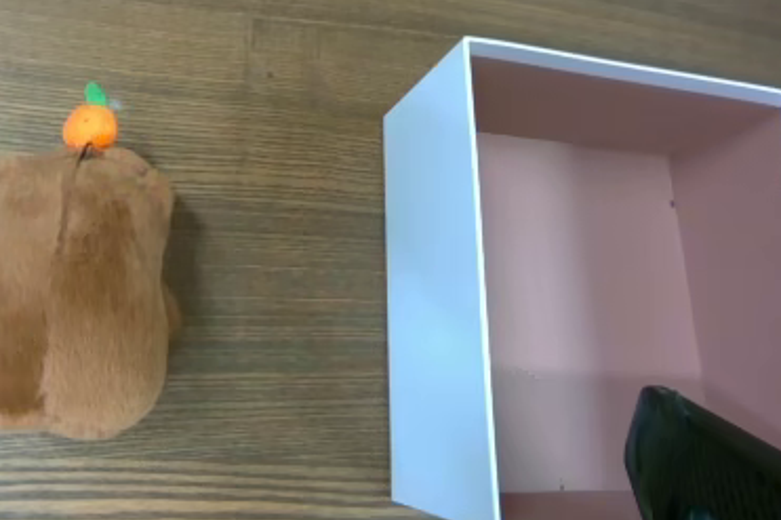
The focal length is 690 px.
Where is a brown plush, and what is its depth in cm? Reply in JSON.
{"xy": [62, 327], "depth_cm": 21.5}
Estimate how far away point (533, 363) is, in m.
0.349
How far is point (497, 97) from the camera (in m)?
0.334
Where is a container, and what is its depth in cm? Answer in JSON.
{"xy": [619, 249], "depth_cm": 38.4}
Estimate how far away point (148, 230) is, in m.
0.255
